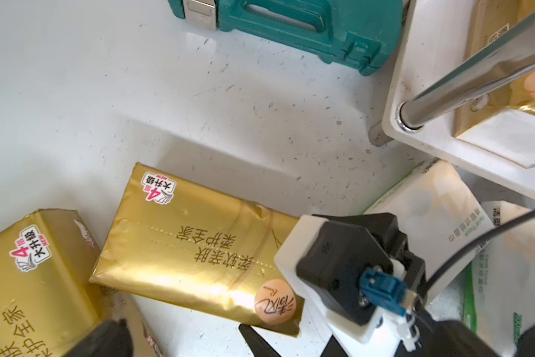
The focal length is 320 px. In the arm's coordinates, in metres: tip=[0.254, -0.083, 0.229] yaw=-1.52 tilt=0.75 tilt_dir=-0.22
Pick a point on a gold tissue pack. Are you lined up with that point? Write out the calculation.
Gold tissue pack: pixel (12, 304)
Going straight down, the gripper lands at: (235, 283)
Error right in the picture ~ -0.139 m
Error up in the picture ~ -0.010 m
Picture right, in the arm's axes = (cos(yaw), sin(yaw)) = (cos(-1.52), sin(-1.52)) = (0.051, -0.999)
Picture up, in the arm's axes = (-sin(yaw), cos(yaw)) = (0.999, 0.051)
Move = error right * picture right + error up * picture up = -0.139 * (0.051, -0.999) + (-0.010) * (0.999, 0.051) = (-0.017, 0.138) m
Target = tip + move = (0.254, -0.083) + (-0.017, 0.138) = (0.237, 0.055) m
Distance to move = sqrt((-0.017)**2 + 0.138**2) = 0.139 m
Lined up (within 0.02 m)? 0.139 >= 0.02, so no
